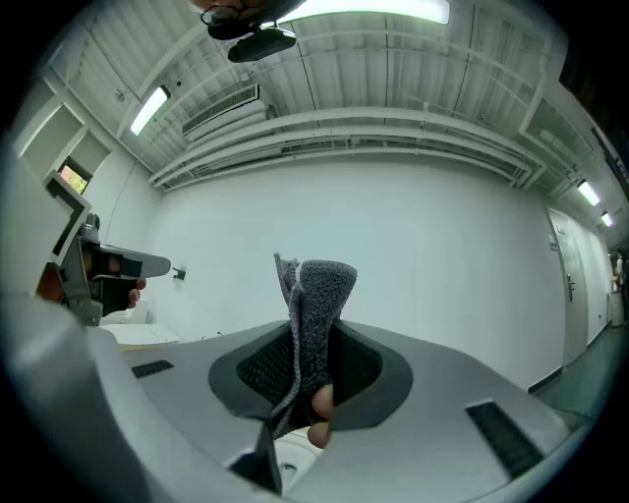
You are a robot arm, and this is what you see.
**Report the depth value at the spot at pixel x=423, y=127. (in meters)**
The camera is 0.918 meters from the spot at pixel x=423, y=127.

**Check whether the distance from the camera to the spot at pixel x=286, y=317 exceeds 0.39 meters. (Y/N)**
Y

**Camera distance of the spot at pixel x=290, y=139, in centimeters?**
126.9 centimeters, roughly.

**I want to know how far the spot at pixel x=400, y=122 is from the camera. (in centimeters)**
About 109.0 centimeters.

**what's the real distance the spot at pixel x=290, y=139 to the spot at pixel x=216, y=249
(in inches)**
They're about 52.5 inches apart.

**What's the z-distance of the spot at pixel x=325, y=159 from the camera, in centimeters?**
Depth: 151.4 centimeters.

